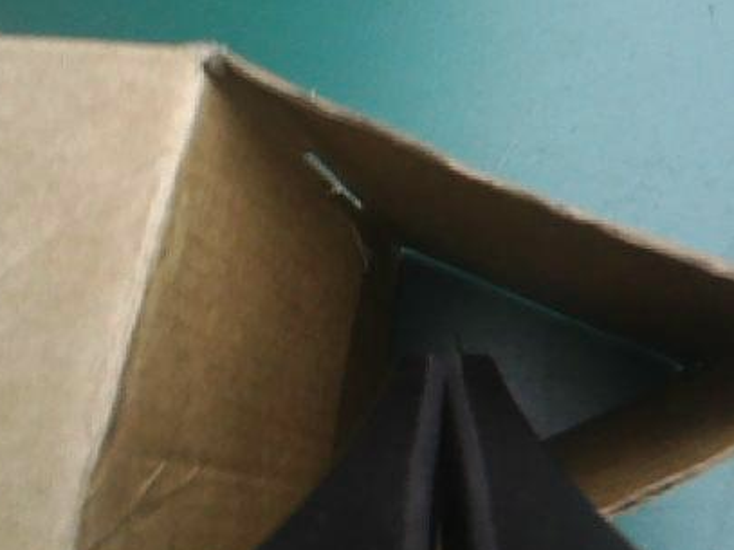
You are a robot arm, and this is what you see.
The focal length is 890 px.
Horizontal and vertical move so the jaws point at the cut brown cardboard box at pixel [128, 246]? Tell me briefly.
4.1cm left and 2.4cm up in the end effector's frame.
